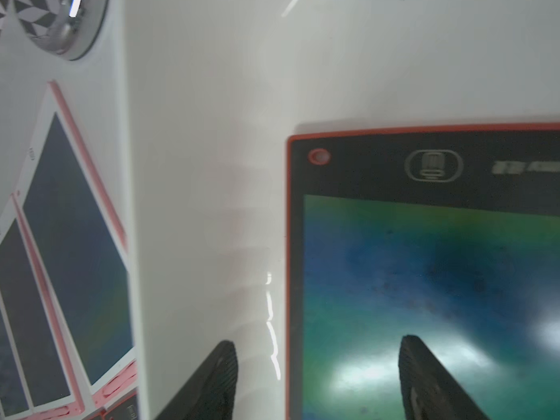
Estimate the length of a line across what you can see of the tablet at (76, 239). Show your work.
Actual span: about 26.7 cm
Endpoints: (34, 129), (132, 382)
Span in pixels = sqrt((132 - 34)^2 + (382 - 129)^2) = 271 px
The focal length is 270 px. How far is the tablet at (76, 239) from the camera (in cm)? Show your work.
Distance = focal length * actual span / span in pixels = 270 * 26.7 / 271 = 26.6 cm
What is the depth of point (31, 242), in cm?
32.7
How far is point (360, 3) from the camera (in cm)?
11.7
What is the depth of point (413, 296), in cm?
12.1
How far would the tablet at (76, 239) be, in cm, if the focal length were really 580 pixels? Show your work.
Distance = focal length * actual span / span in pixels = 580 * 26.7 / 271 = 57.1 cm
